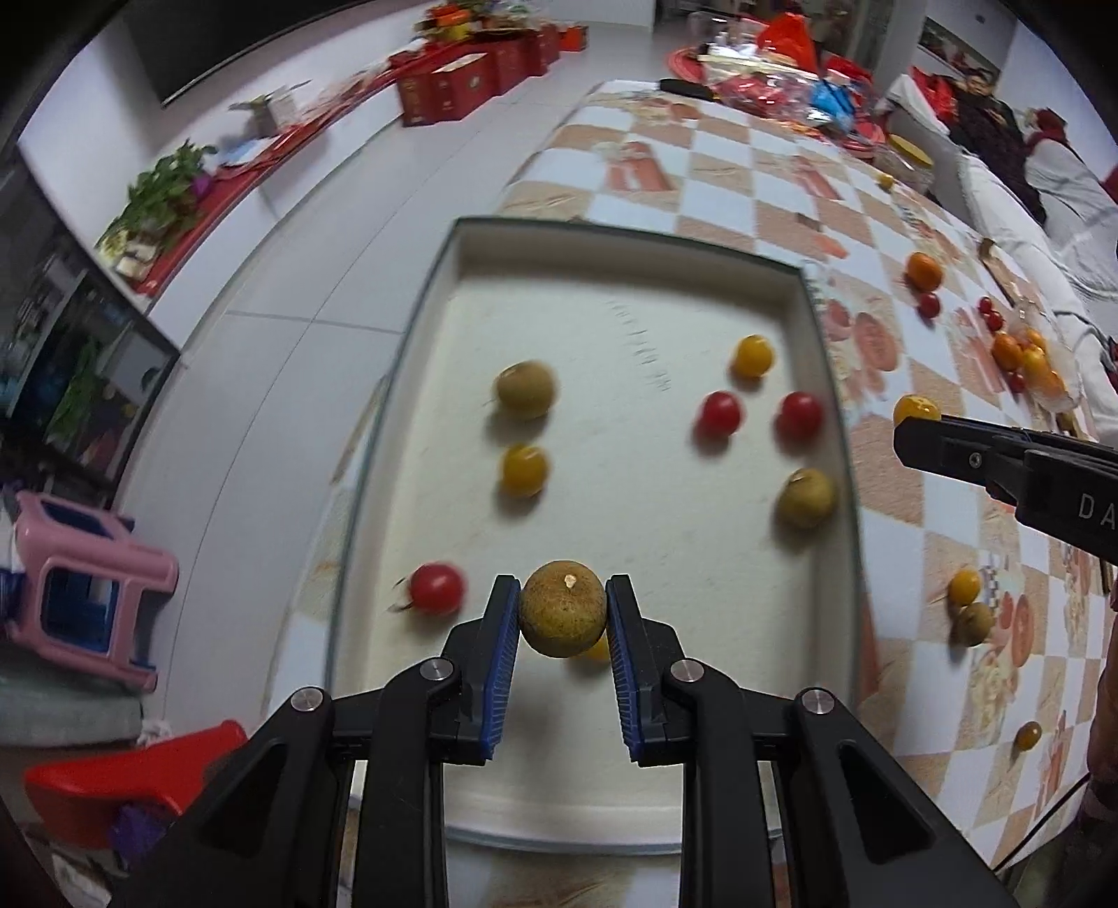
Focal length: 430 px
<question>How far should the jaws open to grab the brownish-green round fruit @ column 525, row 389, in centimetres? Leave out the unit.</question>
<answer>2.6</answer>
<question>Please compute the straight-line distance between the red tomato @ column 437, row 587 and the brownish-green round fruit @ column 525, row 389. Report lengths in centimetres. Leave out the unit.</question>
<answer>8.9</answer>
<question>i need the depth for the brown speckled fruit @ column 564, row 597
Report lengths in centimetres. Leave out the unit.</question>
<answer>10.6</answer>
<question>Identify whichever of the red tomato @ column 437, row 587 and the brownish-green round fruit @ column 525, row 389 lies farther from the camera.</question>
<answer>brownish-green round fruit</answer>
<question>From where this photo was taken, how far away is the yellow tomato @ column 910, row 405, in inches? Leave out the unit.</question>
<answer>4.9</answer>
